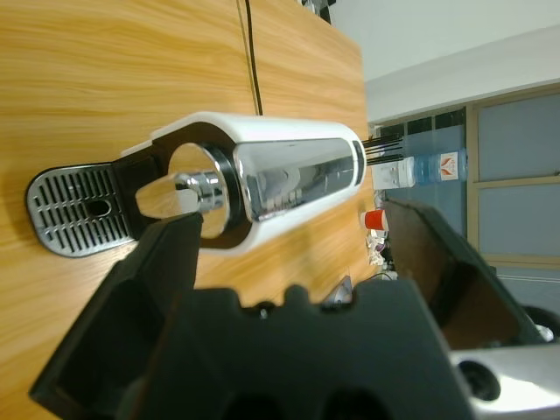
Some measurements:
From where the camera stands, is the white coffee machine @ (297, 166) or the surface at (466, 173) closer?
the white coffee machine @ (297, 166)
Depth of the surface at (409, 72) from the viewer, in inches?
81.8 inches
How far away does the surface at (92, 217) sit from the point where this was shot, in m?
0.250 meters
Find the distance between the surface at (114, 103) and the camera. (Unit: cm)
28.8 centimeters
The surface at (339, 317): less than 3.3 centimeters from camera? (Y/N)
N
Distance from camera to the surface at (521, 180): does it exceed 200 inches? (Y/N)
N
